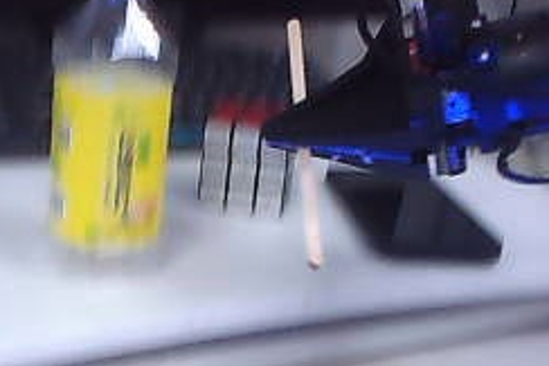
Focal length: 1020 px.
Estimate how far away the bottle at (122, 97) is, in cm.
52.3
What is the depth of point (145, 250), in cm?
60.7
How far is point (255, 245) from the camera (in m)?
0.632
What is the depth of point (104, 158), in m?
0.528
